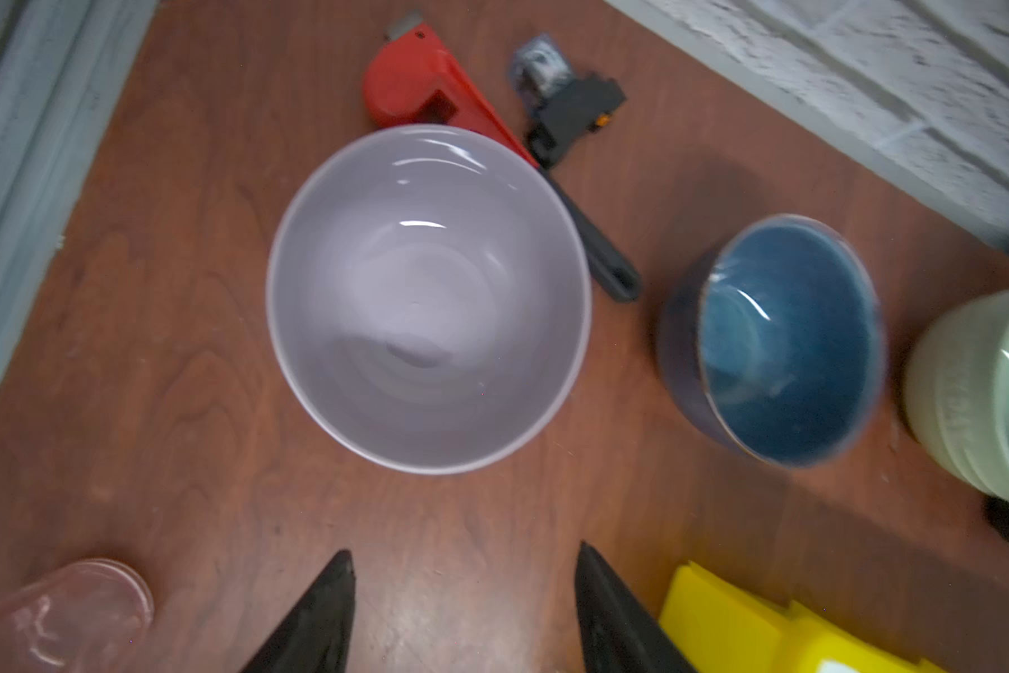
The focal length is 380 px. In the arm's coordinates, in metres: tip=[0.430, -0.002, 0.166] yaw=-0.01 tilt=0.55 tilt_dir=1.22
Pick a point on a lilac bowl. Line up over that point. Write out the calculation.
Lilac bowl: pixel (428, 298)
Where the gripper would land: (425, 472)
Offset right in the picture ≈ 0.006 m
Offset up in the picture ≈ 0.089 m
Picture right, in the arm's axes = (cos(yaw), sin(yaw)) = (cos(-0.01), sin(-0.01)) = (1.000, -0.010)
Picture up, in the arm's axes = (-sin(yaw), cos(yaw)) = (0.010, 1.000)
Move = offset right · picture right + offset up · picture up = 0.006 · (1.000, -0.010) + 0.089 · (0.010, 1.000) = (0.007, 0.089) m
Goal = tip + move = (0.430, -0.002) + (0.007, 0.089) = (0.437, 0.087) m
Distance to move = √(0.007² + 0.089²) = 0.089 m
Lined up before the move (within 0.02 m)? 0.089 ≥ 0.02, so no
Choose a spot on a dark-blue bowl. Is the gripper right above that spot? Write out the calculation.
Dark-blue bowl: pixel (783, 344)
Where the gripper would land: (425, 472)
Offset right in the picture ≈ 0.274 m
Offset up in the picture ≈ 0.064 m
Picture right, in the arm's axes = (cos(yaw), sin(yaw)) = (cos(-0.01), sin(-0.01)) = (1.000, -0.010)
Picture up, in the arm's axes = (-sin(yaw), cos(yaw)) = (0.010, 1.000)
Move = offset right · picture right + offset up · picture up = 0.274 · (1.000, -0.010) + 0.064 · (0.010, 1.000) = (0.275, 0.061) m
Goal = tip + move = (0.430, -0.002) + (0.275, 0.061) = (0.705, 0.059) m
Distance to move = √(0.275² + 0.061²) = 0.282 m
Lined up (within 0.02 m)? 0.282 ≥ 0.02, so no
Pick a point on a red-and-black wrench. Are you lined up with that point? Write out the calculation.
Red-and-black wrench: pixel (439, 98)
Where the gripper would land: (425, 472)
Offset right in the picture ≈ 0.011 m
Offset up in the picture ≈ 0.202 m
Picture right, in the arm's axes = (cos(yaw), sin(yaw)) = (cos(-0.01), sin(-0.01)) = (1.000, -0.010)
Picture up, in the arm's axes = (-sin(yaw), cos(yaw)) = (0.010, 1.000)
Move = offset right · picture right + offset up · picture up = 0.011 · (1.000, -0.010) + 0.202 · (0.010, 1.000) = (0.013, 0.202) m
Goal = tip + move = (0.430, -0.002) + (0.013, 0.202) = (0.443, 0.200) m
Distance to move = √(0.013² + 0.202²) = 0.202 m
Lined up (within 0.02 m)? 0.202 ≥ 0.02, so no
